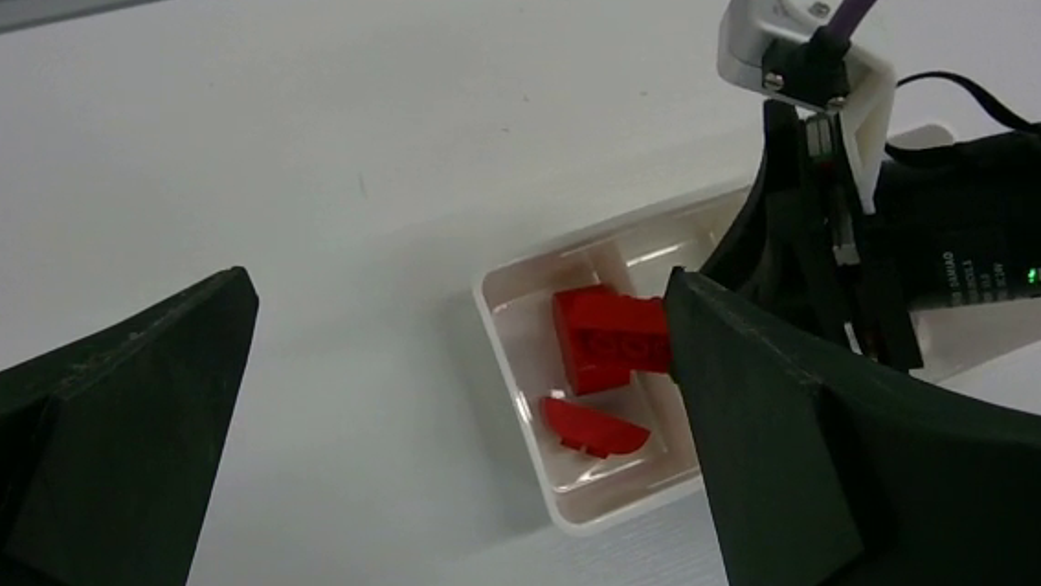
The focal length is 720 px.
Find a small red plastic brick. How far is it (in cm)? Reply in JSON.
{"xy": [586, 430], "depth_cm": 41.2}
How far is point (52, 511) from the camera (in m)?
0.080
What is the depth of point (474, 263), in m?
0.473
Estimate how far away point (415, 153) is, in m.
0.495
